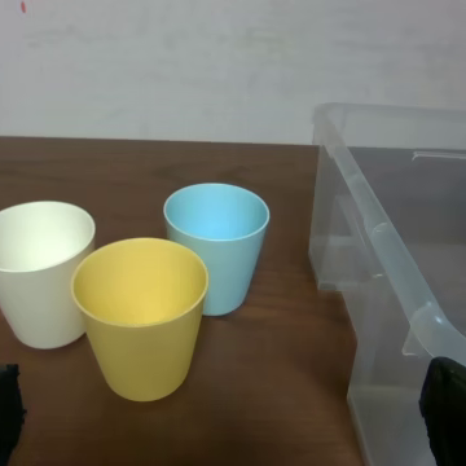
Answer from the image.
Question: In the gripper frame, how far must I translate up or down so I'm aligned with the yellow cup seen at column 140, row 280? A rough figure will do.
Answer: 0.08 m down

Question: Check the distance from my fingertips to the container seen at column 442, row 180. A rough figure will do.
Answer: Roughly 0.36 m

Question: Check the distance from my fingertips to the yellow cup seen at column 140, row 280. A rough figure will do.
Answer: Roughly 0.19 m

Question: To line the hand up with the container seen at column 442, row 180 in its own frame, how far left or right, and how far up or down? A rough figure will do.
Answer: 0.20 m right / 0.05 m down

